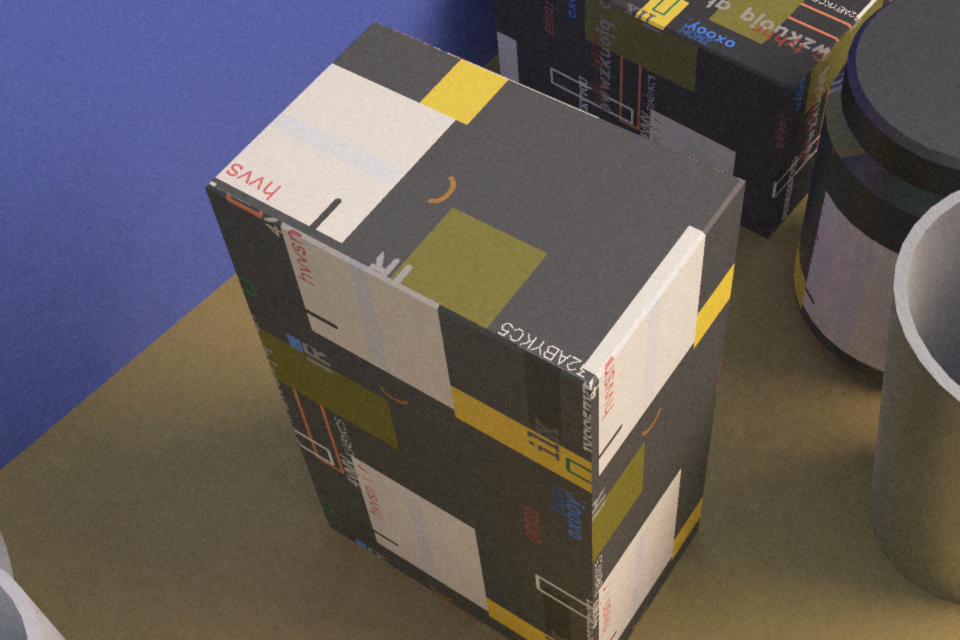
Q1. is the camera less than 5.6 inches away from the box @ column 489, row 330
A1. No.

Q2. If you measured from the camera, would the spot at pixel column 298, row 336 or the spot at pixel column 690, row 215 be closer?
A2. The spot at pixel column 690, row 215.

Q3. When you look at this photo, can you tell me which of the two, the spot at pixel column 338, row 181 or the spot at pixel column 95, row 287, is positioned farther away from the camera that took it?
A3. The spot at pixel column 95, row 287.

